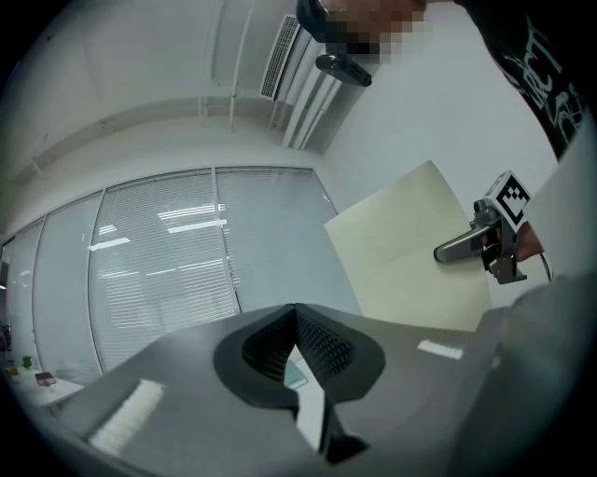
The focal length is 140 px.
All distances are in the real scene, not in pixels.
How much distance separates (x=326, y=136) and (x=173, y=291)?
2.36 metres

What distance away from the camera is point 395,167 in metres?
1.06

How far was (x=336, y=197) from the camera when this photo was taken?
5.089 feet

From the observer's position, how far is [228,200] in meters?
1.04

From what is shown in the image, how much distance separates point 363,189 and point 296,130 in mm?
1138

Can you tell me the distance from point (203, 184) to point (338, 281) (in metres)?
1.38

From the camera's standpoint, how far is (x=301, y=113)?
1.27 metres

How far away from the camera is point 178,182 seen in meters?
0.92

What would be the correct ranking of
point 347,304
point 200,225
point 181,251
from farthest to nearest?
point 347,304 → point 200,225 → point 181,251

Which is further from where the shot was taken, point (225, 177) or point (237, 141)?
point (237, 141)

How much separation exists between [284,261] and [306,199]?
67.9 centimetres

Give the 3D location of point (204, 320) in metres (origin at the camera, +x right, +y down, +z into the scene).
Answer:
(-0.544, 0.481, 0.655)

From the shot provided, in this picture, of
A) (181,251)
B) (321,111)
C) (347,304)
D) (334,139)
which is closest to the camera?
(181,251)

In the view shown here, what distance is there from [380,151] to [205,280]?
71.77 inches

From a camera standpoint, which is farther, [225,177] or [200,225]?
[225,177]

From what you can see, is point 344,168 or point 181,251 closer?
point 181,251

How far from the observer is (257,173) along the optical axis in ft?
4.22

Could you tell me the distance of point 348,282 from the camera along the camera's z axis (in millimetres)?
1127

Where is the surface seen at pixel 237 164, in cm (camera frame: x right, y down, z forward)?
(-58.3, -70.1, 118.4)

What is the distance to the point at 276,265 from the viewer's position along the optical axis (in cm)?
97.0

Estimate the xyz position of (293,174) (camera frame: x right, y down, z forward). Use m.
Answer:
(-0.061, -0.698, 1.465)

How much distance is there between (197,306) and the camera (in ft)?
2.20

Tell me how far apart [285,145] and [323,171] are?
58.6 cm
